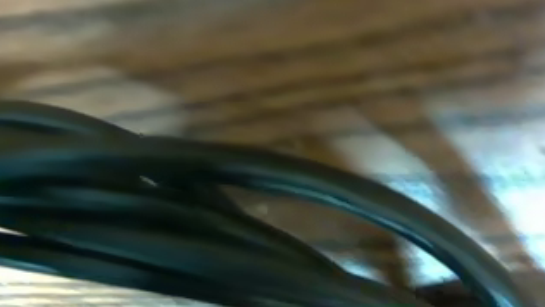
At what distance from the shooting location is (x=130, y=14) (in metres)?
0.079

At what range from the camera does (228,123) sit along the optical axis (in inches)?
3.32

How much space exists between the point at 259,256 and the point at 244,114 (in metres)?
0.021

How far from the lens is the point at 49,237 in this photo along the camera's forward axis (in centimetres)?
8.1

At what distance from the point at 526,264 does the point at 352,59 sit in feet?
0.135

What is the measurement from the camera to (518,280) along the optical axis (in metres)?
0.090

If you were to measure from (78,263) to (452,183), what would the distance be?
0.056m

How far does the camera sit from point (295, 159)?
82 mm

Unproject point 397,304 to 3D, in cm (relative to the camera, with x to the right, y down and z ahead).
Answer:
(1.7, 2.1, 7.8)

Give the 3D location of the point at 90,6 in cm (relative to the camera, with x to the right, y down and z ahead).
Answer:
(-2.6, -2.1, 7.9)

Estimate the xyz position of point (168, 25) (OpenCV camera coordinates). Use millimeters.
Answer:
(-15, -18, 79)

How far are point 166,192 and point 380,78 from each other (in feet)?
0.110

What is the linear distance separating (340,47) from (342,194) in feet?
0.065

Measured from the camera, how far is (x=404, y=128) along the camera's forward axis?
81 millimetres

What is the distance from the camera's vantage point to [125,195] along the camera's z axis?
79mm

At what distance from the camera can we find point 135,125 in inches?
3.42

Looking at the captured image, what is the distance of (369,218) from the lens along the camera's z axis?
8.1cm
